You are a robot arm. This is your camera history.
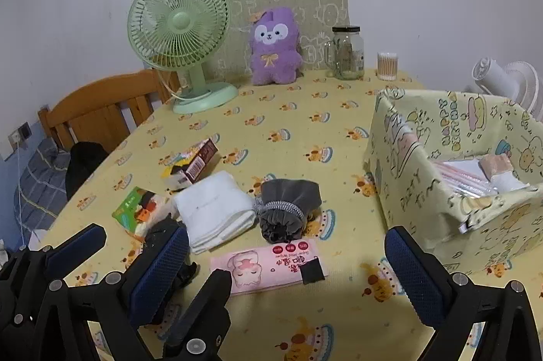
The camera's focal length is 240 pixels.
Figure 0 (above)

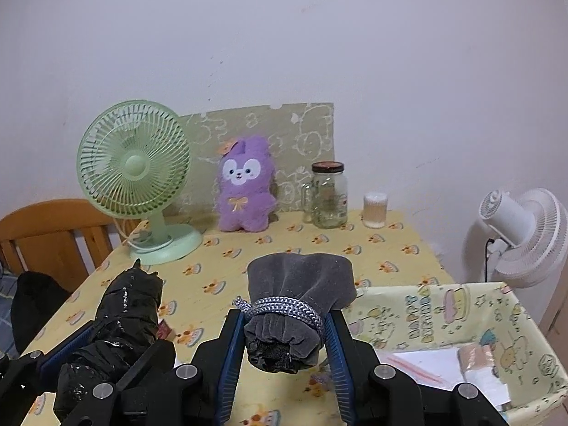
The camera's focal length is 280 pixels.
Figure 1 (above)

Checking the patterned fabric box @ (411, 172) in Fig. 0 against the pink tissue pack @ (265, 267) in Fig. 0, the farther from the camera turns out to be the pink tissue pack.
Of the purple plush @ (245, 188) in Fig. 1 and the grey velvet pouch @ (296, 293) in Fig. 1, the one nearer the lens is the grey velvet pouch.
